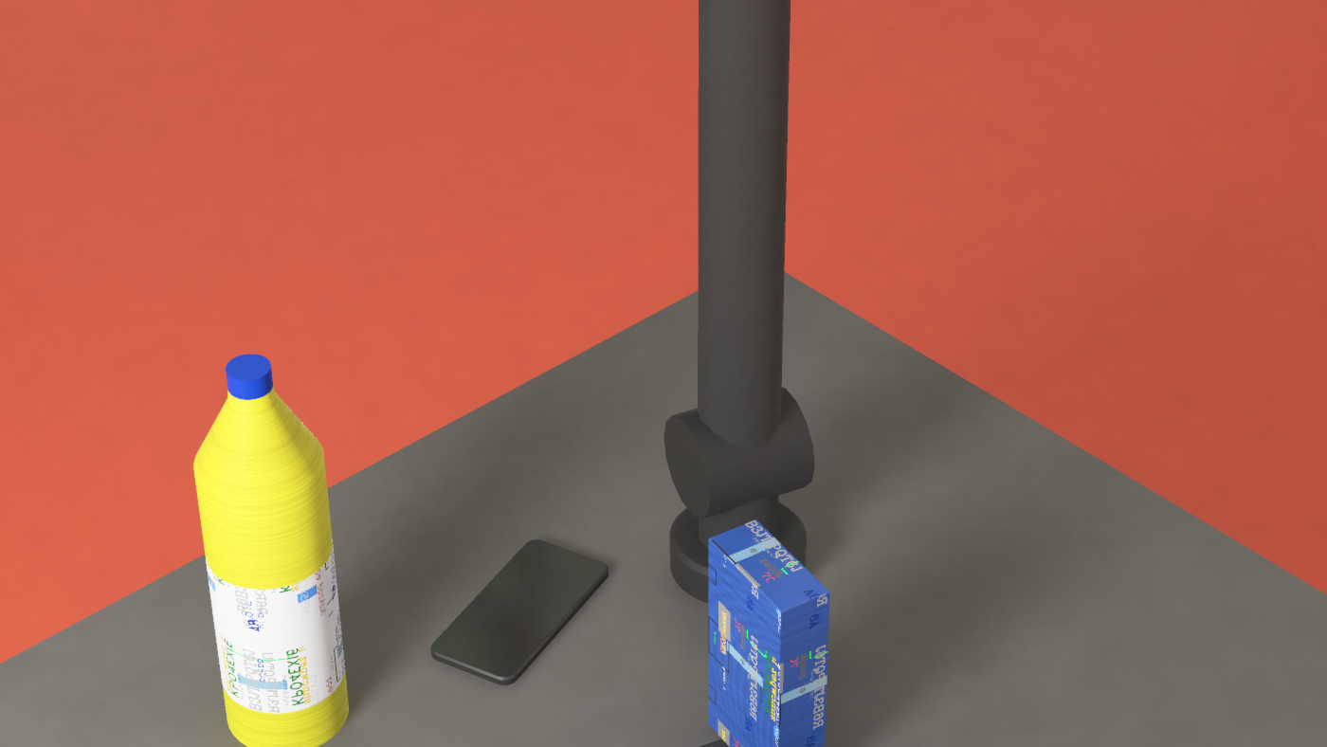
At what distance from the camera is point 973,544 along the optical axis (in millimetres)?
2270

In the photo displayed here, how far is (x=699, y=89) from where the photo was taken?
1.988 meters

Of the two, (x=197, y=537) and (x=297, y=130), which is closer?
(x=197, y=537)

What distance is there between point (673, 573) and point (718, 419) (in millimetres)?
159

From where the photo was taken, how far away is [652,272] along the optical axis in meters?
3.638

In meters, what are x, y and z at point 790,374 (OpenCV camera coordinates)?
(0.107, 0.001, 2.448)

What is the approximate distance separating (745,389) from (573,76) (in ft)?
6.441

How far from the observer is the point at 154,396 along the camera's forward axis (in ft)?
11.289

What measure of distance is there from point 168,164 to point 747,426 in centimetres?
188.5

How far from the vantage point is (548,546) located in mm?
2259

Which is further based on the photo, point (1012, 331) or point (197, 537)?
point (1012, 331)

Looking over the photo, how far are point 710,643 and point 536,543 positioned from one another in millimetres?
249

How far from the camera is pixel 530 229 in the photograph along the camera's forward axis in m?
3.717

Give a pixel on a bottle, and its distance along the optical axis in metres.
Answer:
[271,567], 1.986 metres

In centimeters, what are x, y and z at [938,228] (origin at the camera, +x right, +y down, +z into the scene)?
(34.9, -18.3, 371.1)

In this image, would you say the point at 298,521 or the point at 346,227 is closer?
the point at 298,521

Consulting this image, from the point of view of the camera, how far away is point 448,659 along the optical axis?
7.081 feet

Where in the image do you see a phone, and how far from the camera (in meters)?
[519,612], 2.197 meters

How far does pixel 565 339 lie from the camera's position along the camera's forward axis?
3.525 m
